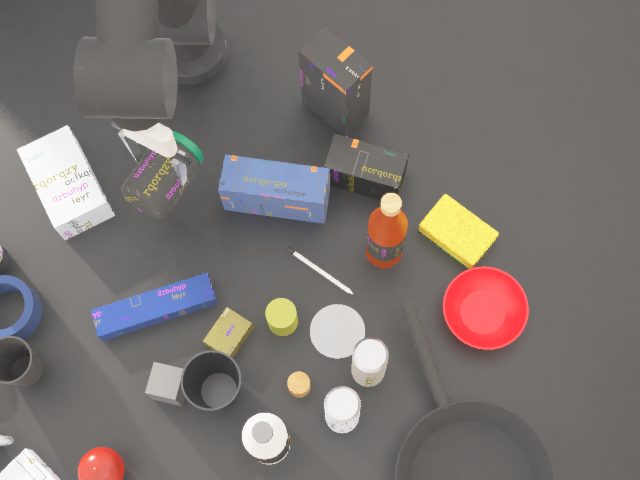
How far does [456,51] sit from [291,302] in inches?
21.86

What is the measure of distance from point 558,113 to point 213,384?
0.748 meters

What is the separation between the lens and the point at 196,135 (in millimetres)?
1645

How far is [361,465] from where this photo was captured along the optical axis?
1.467 m

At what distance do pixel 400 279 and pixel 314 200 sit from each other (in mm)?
198

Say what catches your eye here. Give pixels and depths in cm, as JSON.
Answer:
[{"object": "box", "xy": [275, 188], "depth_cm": 150.7}, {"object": "jar", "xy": [160, 179], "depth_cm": 142.5}]

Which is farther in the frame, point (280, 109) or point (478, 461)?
point (280, 109)

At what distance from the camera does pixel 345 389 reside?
136.9cm

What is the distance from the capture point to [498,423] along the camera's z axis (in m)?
1.469

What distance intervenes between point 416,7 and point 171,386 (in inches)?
31.67

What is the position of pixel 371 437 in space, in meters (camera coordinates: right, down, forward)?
(0.080, 0.308, 1.480)

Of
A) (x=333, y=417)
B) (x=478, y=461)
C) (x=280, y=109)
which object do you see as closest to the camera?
(x=333, y=417)

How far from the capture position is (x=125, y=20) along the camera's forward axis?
1170mm

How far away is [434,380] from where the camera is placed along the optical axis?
1453 mm

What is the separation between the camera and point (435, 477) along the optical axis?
57.29 inches

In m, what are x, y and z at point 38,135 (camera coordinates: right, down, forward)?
(-0.490, -0.182, 1.650)

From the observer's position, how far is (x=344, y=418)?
53.41 inches

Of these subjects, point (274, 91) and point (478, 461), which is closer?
point (478, 461)
